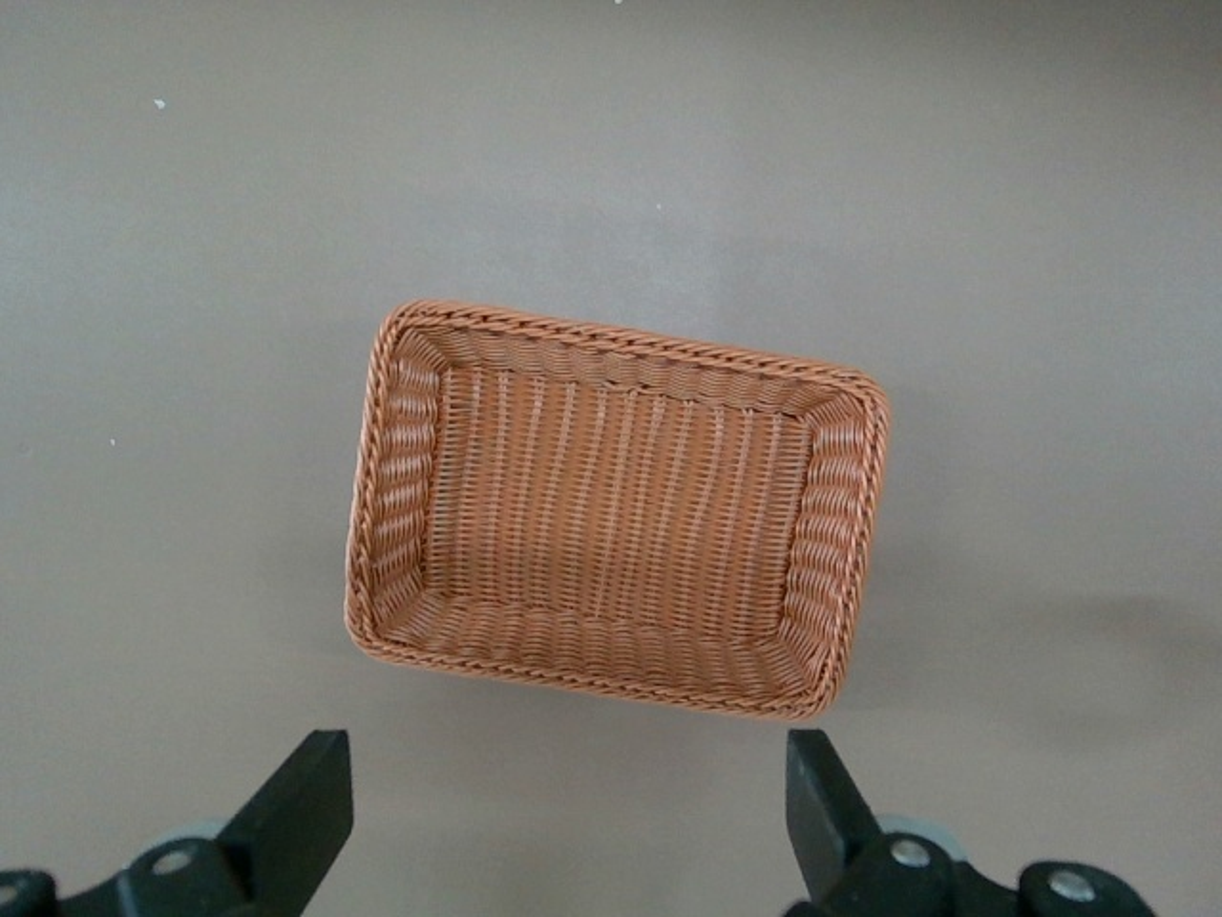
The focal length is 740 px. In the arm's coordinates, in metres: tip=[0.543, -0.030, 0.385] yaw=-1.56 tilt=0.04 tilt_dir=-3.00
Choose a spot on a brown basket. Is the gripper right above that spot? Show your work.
Brown basket: at (604, 511)
Where the gripper would land: (601, 482)
Offset right in the image ≈ 0.003 m
Offset up in the image ≈ -0.022 m
Image right, in the arm's axes = (cos(yaw), sin(yaw)) = (cos(-1.56), sin(-1.56)) = (0.011, -1.000)
Image up, in the arm's axes = (-sin(yaw), cos(yaw)) = (1.000, 0.011)
Move = offset right * image right + offset up * image up = 0.003 * (0.011, -1.000) + (-0.022) * (1.000, 0.011) = (-0.022, -0.003) m
Target = tip + move = (0.543, -0.030) + (-0.022, -0.003) = (0.521, -0.033) m
Distance to move = sqrt((-0.022)^2 + (-0.003)^2) = 0.022 m
Lined up (within 0.02 m)? 0.022 >= 0.02, so no
